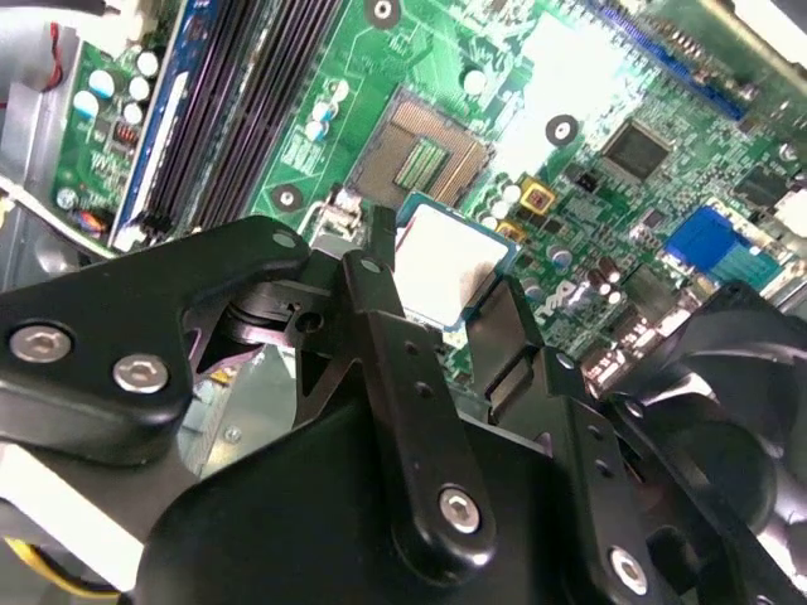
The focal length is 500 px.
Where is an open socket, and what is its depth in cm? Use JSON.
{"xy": [423, 155], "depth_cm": 18.4}
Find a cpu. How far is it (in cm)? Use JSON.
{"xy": [445, 264], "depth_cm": 15.0}
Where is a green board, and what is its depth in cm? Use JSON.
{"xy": [428, 56], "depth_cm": 16.8}
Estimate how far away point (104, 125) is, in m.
0.177
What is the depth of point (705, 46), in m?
0.122
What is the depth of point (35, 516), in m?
0.060
